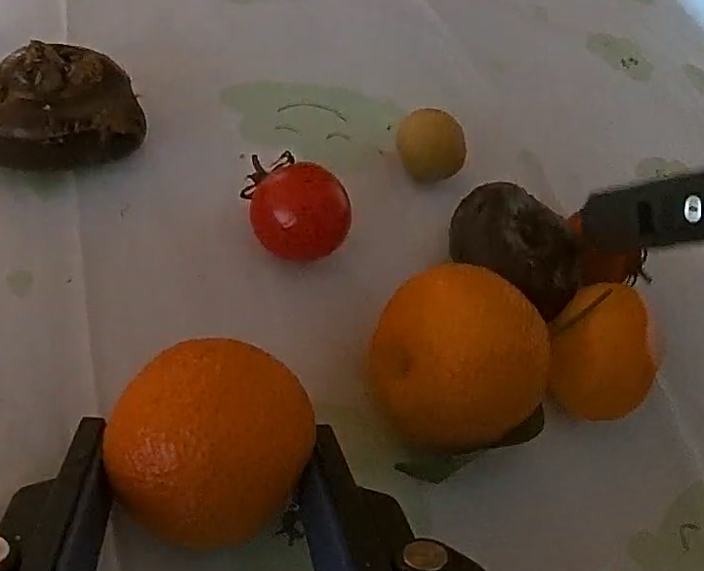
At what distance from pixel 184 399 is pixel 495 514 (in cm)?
8.6

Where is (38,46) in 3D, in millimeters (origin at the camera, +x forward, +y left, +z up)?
(144, 86, 70)

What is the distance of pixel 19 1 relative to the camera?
0.615 feet

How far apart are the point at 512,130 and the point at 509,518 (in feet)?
0.502

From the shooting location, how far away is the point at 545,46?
29.3 cm

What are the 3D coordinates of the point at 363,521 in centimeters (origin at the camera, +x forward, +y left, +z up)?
(8.6, -0.3, -3.6)

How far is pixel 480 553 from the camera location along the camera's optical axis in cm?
13.2

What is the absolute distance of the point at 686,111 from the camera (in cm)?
32.2

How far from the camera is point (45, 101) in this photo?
0.135 meters

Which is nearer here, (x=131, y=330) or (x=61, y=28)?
(x=131, y=330)

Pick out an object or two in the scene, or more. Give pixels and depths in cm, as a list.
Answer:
- orange (209, 438): 9.3 cm

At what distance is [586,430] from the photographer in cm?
16.2

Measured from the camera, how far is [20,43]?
174mm

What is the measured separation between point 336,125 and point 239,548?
0.138 m

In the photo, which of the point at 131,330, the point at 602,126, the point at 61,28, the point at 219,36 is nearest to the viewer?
the point at 131,330

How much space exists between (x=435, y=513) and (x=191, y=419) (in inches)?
2.73

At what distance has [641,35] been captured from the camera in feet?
1.211

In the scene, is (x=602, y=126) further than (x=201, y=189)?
Yes
